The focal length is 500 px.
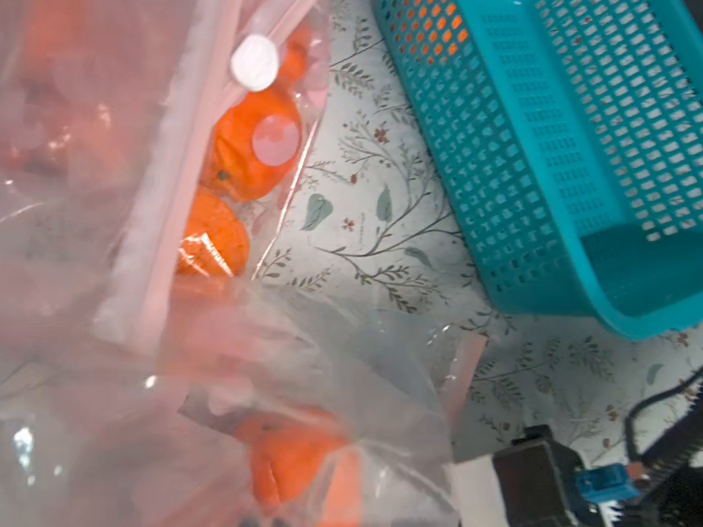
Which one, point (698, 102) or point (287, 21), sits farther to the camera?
point (698, 102)

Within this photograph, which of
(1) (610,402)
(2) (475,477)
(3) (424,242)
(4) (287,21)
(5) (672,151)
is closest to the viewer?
(4) (287,21)

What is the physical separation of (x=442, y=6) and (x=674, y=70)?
0.25 m

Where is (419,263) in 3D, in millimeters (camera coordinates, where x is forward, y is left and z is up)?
(399, -47, 0)

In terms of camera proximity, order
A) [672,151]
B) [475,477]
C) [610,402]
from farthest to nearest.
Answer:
[672,151] > [610,402] > [475,477]

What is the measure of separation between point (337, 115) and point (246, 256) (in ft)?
0.55

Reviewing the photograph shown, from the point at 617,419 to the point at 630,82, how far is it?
285 mm

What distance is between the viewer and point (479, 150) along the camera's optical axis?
0.38 m

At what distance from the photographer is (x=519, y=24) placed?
0.56 metres

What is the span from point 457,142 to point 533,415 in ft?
0.66

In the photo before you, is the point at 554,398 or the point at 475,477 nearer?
the point at 475,477

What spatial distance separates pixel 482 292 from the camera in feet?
1.38

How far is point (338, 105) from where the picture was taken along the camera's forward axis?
0.41 meters

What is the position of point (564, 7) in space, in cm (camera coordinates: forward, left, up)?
(54.6, -20.4, 23.9)

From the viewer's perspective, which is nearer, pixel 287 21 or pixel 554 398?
pixel 287 21

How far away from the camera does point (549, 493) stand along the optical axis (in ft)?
0.69

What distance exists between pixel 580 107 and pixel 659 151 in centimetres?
8.0

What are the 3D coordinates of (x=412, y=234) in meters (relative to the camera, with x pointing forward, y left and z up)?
(0.404, -0.043, 0.021)

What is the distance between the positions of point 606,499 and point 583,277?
130mm

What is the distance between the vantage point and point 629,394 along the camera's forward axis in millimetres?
466

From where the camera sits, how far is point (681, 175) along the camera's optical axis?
50.1 centimetres

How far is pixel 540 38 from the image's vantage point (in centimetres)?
56.2

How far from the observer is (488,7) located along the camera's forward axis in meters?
0.54
